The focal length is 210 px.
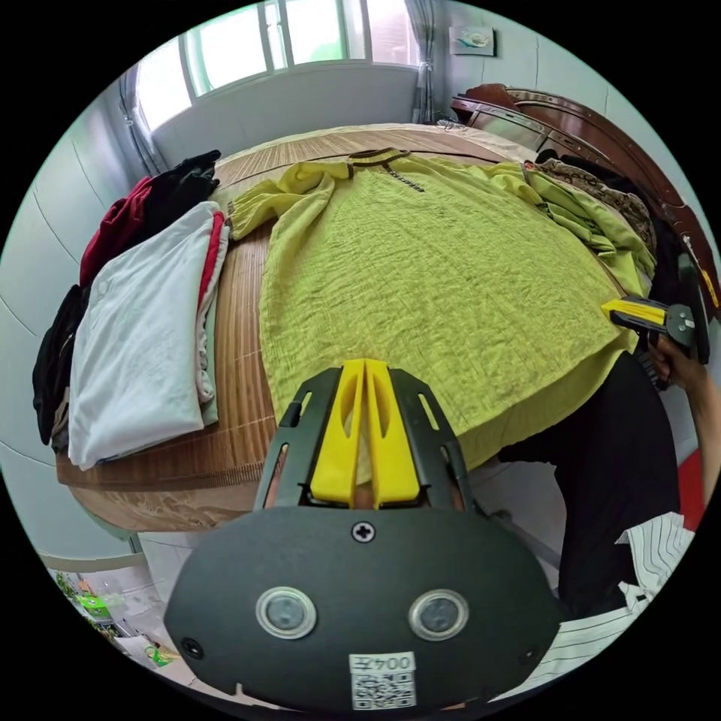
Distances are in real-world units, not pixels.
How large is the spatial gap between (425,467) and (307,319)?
0.705 ft

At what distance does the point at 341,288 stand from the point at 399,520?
0.26m

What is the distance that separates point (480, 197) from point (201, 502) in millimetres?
802

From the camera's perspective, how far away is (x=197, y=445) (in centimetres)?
19.2

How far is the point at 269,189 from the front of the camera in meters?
0.38

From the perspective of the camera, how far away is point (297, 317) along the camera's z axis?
0.24 m

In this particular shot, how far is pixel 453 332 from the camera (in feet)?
0.73

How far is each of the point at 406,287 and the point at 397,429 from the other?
0.715ft

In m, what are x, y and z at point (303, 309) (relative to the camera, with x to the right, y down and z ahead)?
(-0.074, -0.069, 0.247)

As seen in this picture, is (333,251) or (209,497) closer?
(209,497)

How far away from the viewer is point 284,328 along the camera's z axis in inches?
9.41

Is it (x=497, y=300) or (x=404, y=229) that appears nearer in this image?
(x=497, y=300)

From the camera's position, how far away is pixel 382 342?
22.4 centimetres

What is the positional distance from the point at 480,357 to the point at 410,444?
17.4 cm

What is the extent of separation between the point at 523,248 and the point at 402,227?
236 mm

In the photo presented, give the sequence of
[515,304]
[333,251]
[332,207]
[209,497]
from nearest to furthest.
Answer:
[209,497], [515,304], [333,251], [332,207]

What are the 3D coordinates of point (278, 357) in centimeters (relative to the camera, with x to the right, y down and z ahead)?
(-9.6, -1.0, 22.3)

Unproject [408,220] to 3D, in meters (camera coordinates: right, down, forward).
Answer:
(0.081, -0.265, 0.326)

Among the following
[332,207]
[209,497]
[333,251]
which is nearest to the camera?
[209,497]

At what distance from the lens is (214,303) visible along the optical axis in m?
0.27

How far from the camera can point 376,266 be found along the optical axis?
0.27 metres

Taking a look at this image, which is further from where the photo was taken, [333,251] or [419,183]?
[419,183]

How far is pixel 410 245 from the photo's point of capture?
0.29 m
